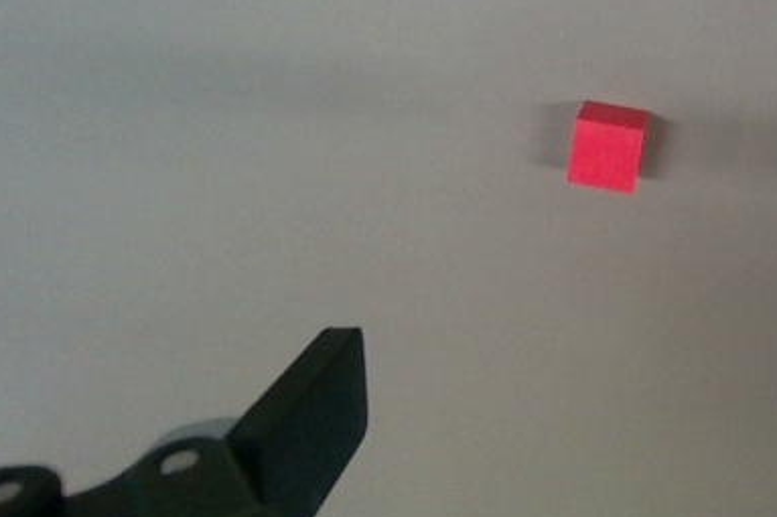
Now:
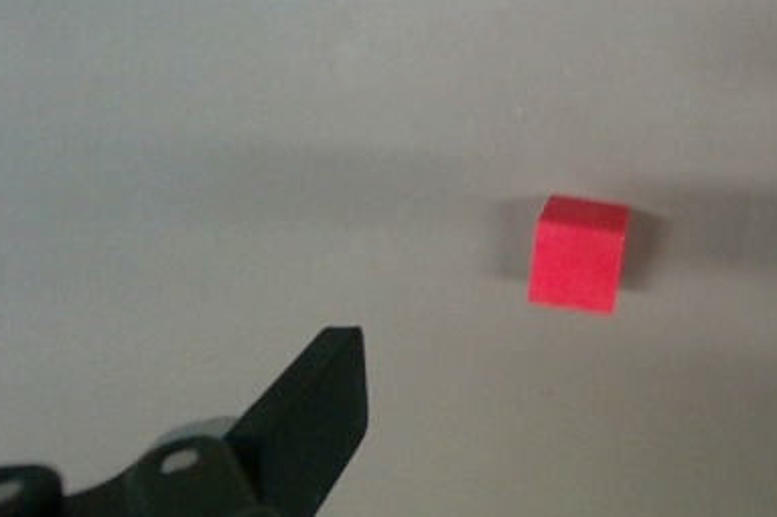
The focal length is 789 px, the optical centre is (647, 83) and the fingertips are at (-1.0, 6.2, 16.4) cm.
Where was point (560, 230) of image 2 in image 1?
[593, 128]
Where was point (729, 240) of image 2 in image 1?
[728, 140]
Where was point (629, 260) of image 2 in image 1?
[646, 153]
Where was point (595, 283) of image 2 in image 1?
[619, 170]
